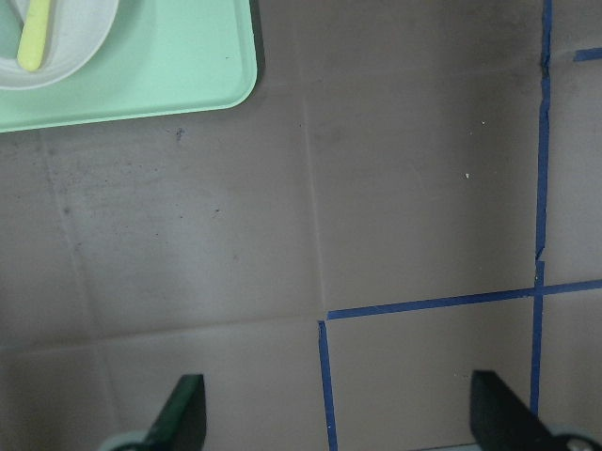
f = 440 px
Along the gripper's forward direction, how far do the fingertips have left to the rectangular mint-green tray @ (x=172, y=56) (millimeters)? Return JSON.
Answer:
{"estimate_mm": 254}
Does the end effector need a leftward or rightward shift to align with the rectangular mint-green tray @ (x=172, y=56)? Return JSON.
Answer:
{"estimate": "left"}
